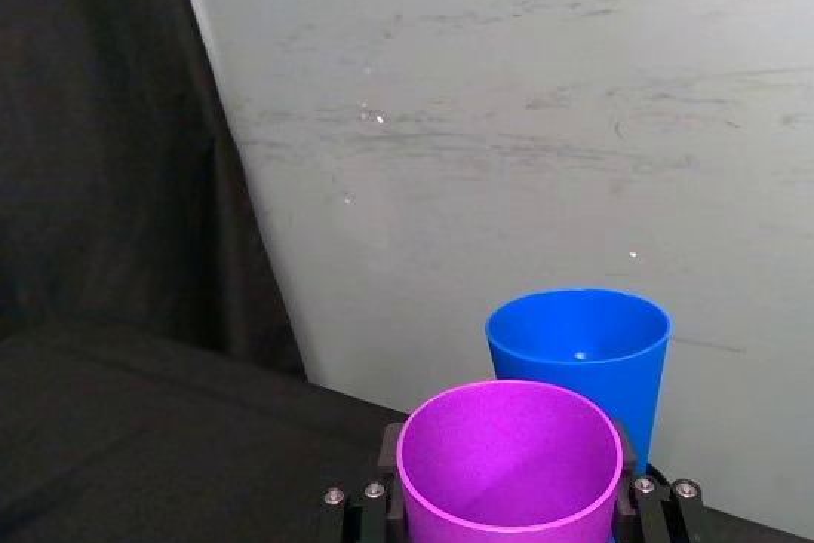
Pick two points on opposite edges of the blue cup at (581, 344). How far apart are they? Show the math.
Physical span: about 6.1 cm
Edges: (514, 299), (659, 395)
Span in pixels = sqrt((659 - 514)^2 + (395 - 299)^2) = 174 px
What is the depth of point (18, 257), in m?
0.669
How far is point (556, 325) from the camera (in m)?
0.229
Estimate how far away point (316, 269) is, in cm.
91.6
